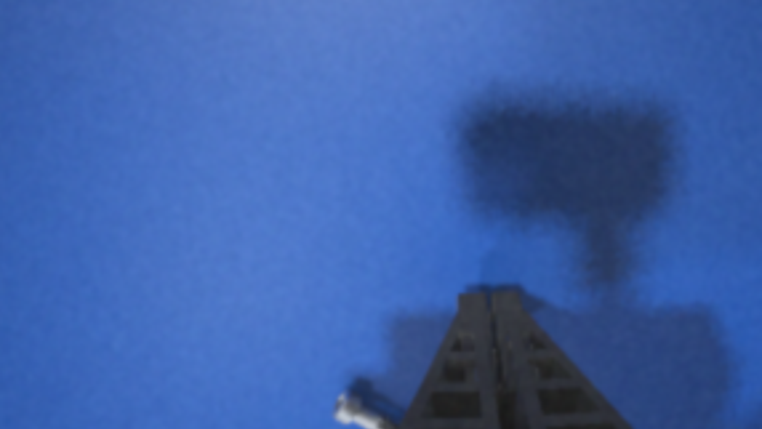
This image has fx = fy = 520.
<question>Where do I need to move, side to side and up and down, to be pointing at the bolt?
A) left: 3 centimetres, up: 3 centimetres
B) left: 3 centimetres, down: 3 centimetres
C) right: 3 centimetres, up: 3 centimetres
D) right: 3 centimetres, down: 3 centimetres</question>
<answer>B</answer>
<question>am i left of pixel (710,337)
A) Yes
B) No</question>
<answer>A</answer>
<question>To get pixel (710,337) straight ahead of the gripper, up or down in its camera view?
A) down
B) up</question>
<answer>A</answer>
